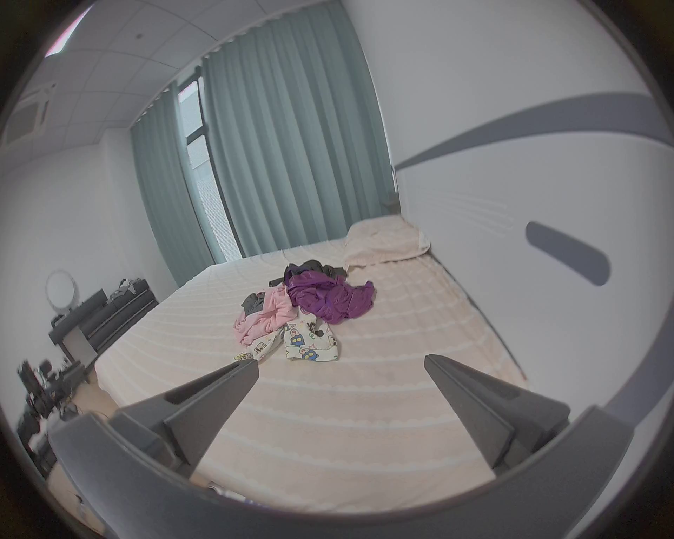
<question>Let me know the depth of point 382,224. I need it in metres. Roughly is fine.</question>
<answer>It's about 1.15m away.</answer>
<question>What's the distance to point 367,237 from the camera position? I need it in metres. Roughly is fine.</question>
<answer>Maybe 0.91m.</answer>
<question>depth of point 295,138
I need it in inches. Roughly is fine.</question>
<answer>Its depth is about 55in.</answer>
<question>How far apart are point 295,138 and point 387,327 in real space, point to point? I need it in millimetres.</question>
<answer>They're about 1707mm apart.</answer>
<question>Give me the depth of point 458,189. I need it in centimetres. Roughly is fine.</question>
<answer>Roughly 41cm.</answer>
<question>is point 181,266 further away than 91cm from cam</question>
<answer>Yep.</answer>
